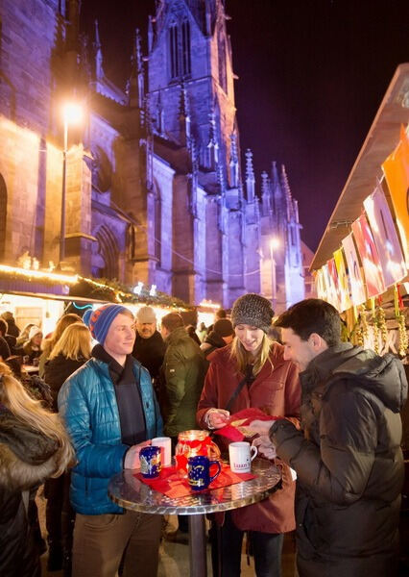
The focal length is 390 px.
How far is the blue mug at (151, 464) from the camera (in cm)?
218.0
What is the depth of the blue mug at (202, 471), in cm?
202.1
